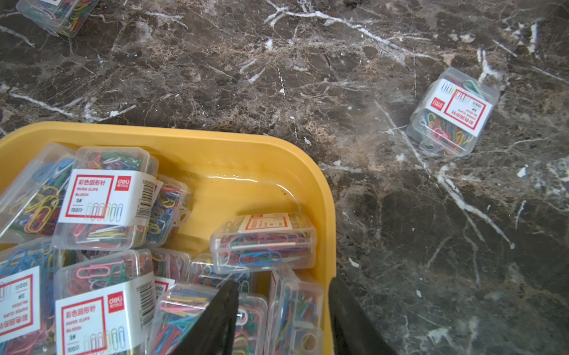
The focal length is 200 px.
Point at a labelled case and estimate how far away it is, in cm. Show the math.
Pixel: (255, 242)
Opposite edges: (210, 246), (317, 238)
Apparent size = √((317 − 210)² + (246 − 238)²) = 107 px
True size ≈ 7.0 cm
Distance = focal length × true size / apparent size = 200 × 7.0 / 107 = 13.1 cm
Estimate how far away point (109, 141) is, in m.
0.148
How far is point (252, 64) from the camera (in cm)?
22.3
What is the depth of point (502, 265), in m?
0.172
